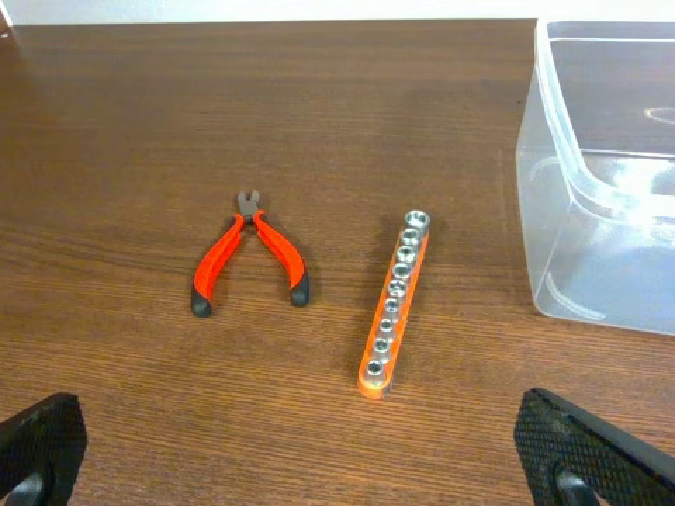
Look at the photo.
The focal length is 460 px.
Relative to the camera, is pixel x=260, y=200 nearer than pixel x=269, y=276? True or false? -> False.
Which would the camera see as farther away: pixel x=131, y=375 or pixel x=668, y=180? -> Pixel x=668, y=180 is deeper.
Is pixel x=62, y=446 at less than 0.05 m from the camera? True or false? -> False.
